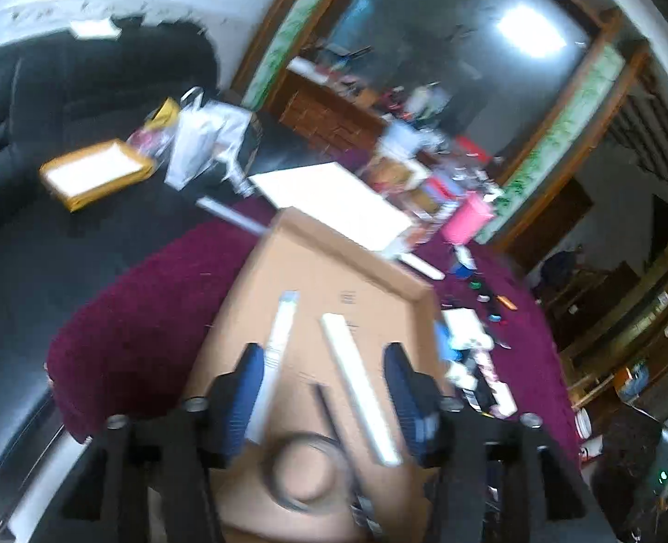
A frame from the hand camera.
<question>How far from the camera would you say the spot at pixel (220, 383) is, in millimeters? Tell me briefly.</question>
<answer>90 mm.</answer>
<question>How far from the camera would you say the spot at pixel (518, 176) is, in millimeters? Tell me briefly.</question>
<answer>1254 mm.</answer>
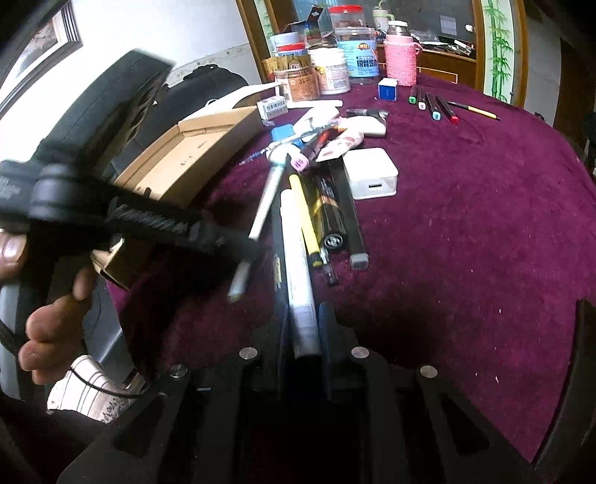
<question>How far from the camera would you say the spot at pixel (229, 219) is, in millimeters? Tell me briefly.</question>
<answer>213 mm.</answer>
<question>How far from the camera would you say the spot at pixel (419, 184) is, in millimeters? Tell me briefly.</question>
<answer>195 mm.</answer>
